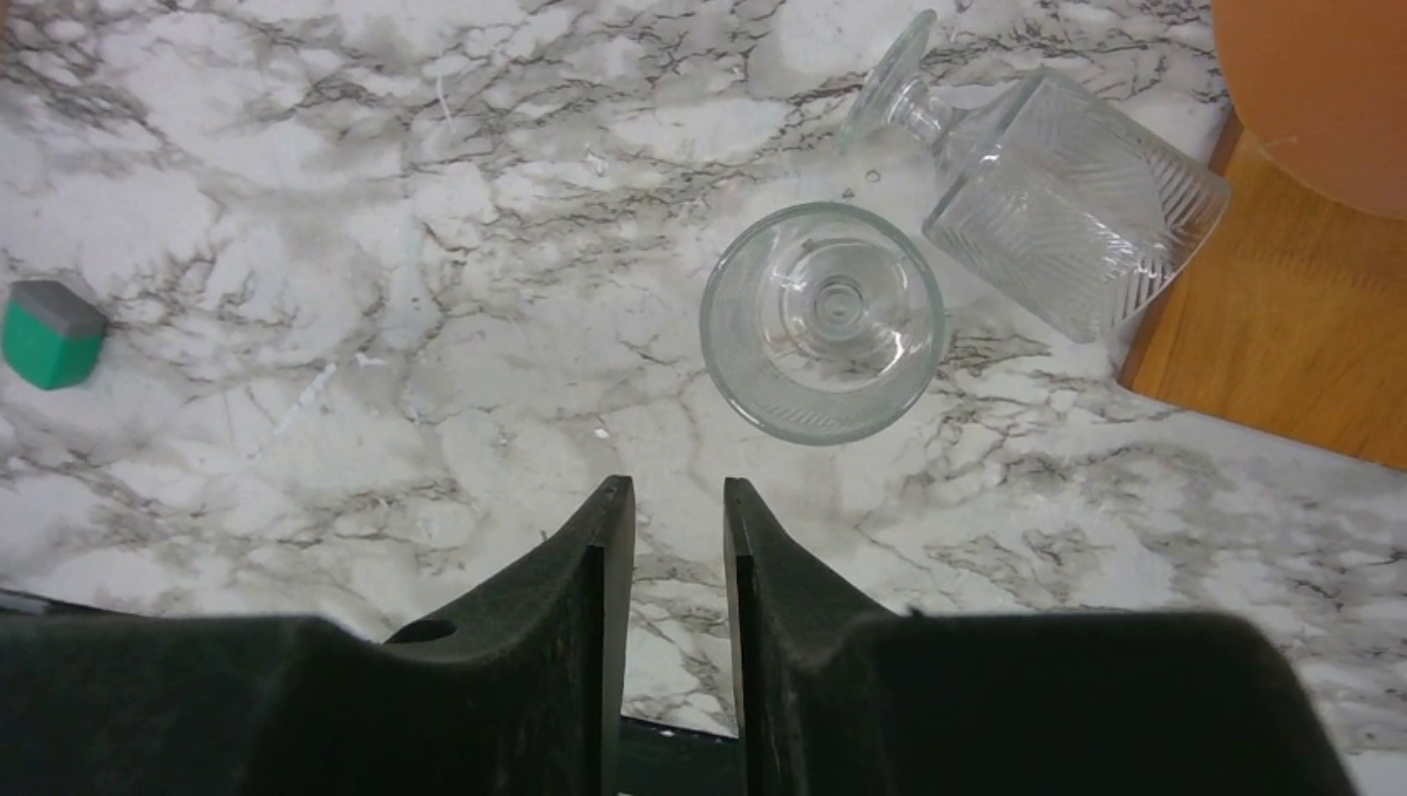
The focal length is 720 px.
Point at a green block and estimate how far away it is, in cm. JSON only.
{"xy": [50, 335], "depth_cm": 38.5}
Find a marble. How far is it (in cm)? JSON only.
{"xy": [394, 208], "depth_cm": 34.8}
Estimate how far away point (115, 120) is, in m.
0.38
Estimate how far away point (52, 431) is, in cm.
43.0
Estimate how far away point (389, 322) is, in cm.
36.1
